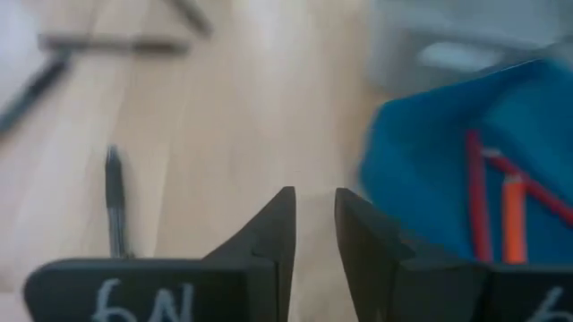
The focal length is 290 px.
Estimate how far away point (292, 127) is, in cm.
26.1
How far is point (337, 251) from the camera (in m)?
0.206
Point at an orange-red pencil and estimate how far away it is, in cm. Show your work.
Position in the image: (514, 186)
Endpoints: (502, 219), (525, 219)
Size in pixels = 525 - 502 = 23 px
Real size: about 1.9 cm
Depth = focal length * real size / size in pixels = 290 * 1.9 / 23 = 24.0 cm
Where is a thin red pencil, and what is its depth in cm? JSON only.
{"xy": [476, 169], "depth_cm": 25.4}
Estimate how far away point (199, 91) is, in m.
0.271
